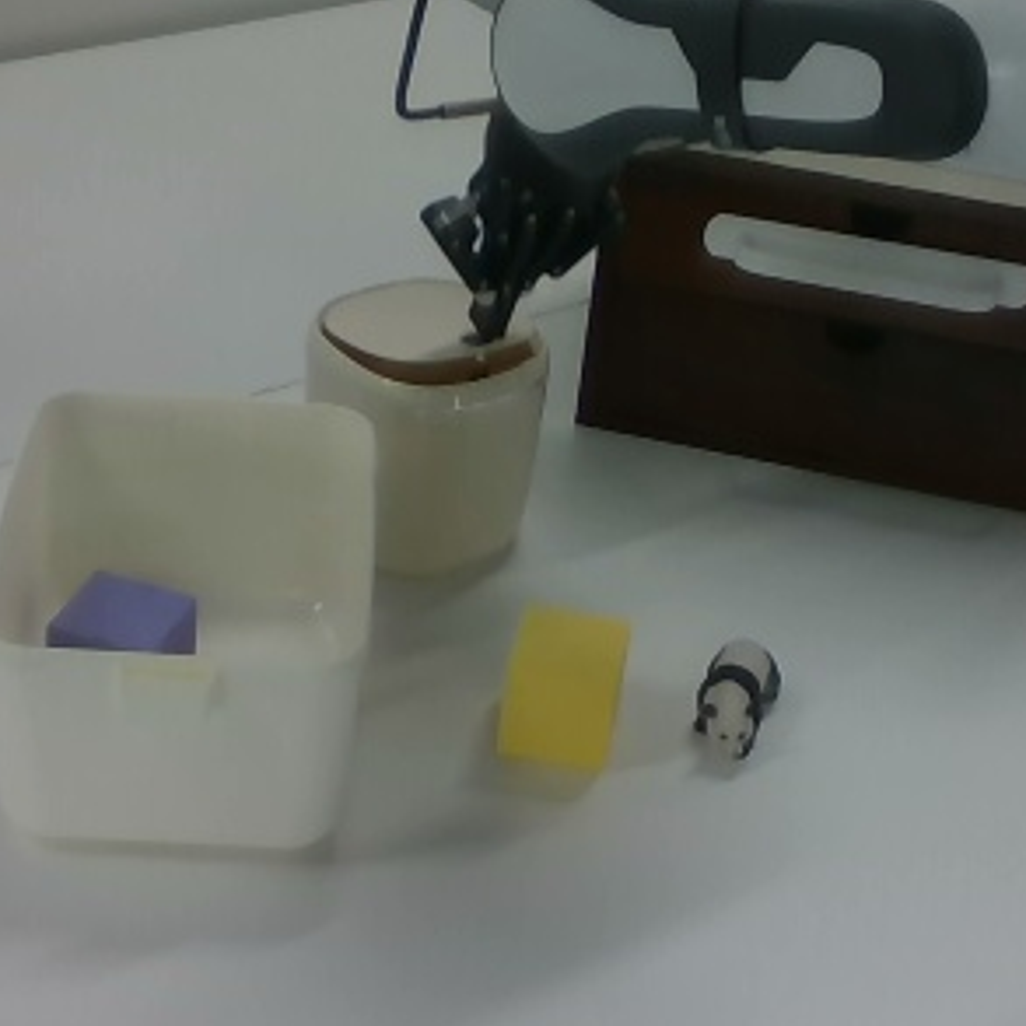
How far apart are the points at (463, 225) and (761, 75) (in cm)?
33.2
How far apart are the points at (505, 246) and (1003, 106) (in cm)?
42.8
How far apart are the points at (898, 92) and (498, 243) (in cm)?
40.7
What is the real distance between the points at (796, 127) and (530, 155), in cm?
28.4
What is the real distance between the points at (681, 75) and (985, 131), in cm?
13.4
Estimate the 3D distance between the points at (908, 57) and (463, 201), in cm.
38.7
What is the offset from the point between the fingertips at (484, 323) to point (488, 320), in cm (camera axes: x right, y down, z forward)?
0.2, -0.1, -1.5
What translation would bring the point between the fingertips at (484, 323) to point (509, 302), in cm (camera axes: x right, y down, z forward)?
1.4, -1.0, -2.3
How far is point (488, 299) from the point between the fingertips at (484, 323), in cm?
3.1
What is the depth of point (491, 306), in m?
1.207
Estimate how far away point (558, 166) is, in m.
1.095
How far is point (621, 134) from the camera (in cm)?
90.3
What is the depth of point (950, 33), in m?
0.778
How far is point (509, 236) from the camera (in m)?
1.157
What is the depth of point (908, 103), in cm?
79.2
